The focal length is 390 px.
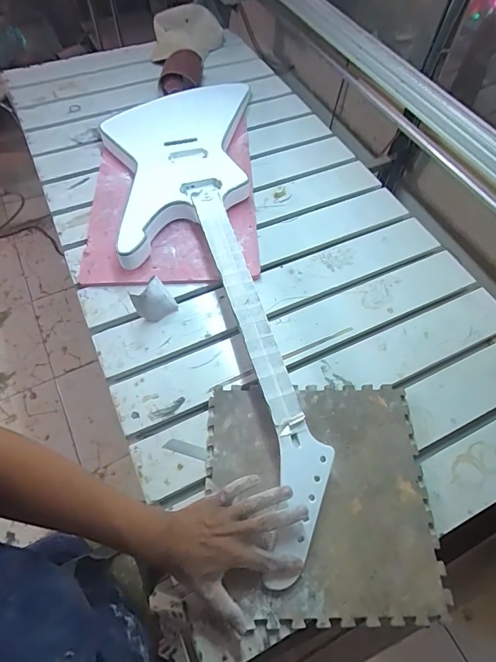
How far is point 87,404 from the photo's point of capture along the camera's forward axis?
4.699ft

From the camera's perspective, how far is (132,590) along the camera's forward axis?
1.755 feet

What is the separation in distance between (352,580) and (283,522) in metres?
0.123

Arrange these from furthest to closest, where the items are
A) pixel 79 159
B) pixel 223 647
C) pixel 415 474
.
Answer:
pixel 79 159 > pixel 415 474 > pixel 223 647

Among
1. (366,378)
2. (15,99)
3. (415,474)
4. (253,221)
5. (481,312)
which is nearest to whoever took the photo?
(415,474)

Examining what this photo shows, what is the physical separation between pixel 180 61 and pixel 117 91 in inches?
7.39

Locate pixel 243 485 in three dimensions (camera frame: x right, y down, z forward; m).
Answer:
(-0.005, 0.191, 0.483)

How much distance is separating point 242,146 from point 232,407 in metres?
0.635

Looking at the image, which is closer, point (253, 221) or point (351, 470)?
point (351, 470)

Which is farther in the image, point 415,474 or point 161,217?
point 161,217

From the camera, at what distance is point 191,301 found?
2.333ft

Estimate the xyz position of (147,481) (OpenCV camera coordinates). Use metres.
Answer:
(-0.142, 0.213, 0.551)

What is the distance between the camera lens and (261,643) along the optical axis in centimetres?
46.2

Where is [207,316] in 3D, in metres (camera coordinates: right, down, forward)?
(-0.073, -0.026, 0.692)

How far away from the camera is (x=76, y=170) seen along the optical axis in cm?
87.6

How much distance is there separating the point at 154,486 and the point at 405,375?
428mm

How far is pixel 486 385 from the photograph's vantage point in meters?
0.640

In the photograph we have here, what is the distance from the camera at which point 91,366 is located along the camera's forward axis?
1.492 meters

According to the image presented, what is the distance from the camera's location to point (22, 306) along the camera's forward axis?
5.307 ft

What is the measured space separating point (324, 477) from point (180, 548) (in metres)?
0.199

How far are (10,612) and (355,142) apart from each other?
124.2cm

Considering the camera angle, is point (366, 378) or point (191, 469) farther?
point (366, 378)

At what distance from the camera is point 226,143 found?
2.842 ft
